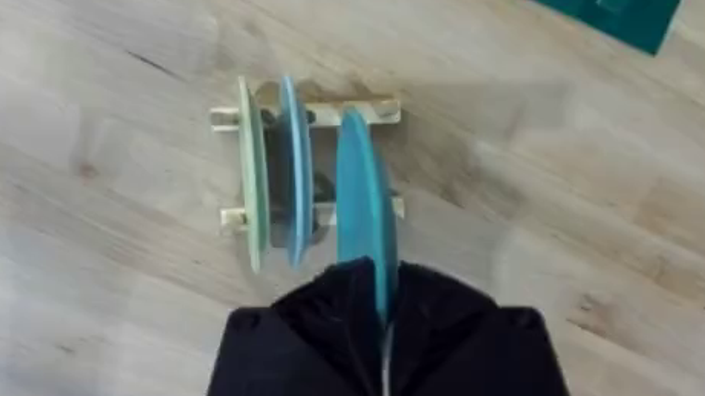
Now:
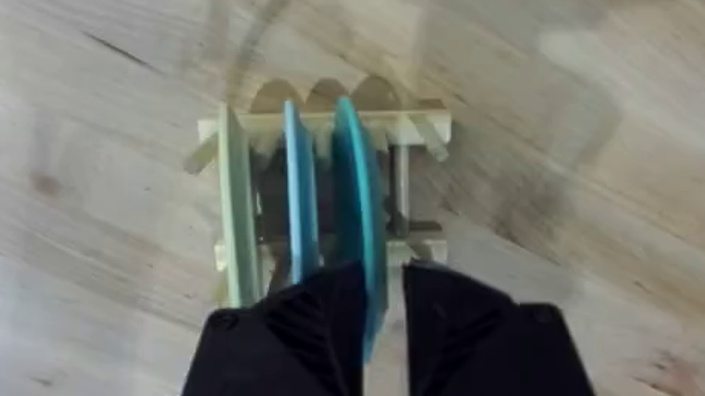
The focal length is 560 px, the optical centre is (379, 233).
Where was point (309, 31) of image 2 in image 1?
[294, 47]
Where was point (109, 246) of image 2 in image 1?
[133, 221]
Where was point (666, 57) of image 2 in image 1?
[549, 60]
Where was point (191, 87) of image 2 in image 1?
[205, 90]
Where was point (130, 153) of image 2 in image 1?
[155, 142]
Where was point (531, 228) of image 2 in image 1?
[469, 193]
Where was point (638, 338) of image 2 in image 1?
[562, 284]
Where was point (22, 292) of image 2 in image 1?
[55, 265]
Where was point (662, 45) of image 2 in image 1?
[546, 51]
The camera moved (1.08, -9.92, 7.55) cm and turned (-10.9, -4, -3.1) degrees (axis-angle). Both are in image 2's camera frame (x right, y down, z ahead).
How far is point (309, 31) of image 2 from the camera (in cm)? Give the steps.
In image 1: (294, 47)
Lens distortion: small
Corrected for the turn = (294, 47) rotated by (10.9, 4, 3.1) degrees = (342, -83)
Shift in y = -83 - 31 = -114 px
Pixels from centre = -83 - 233 = -316 px
Depth = (focal length * move down - pixels from centre * move ahead) / shift = (560 * (-9.92) - (-316) * 7.55) / (-114) = (-5555.2 - (-2385.8)) / (-114) = -3169.4 / (-114) = 27.8 cm
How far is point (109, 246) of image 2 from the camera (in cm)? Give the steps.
In image 1: (133, 221)
Lens distortion: small
Corrected for the turn = (133, 221) rotated by (10.9, 4, 3.1) degrees = (177, 102)
Shift in y = 102 - 246 = -144 px
Pixels from centre = 102 - 233 = -131 px
Depth = (focal length * move down - pixels from centre * move ahead) / shift = (560 * (-9.92) - (-131) * 7.55) / (-144) = (-5555.2 - (-989.05)) / (-144) = -4566.15 / (-144) = 31.7 cm
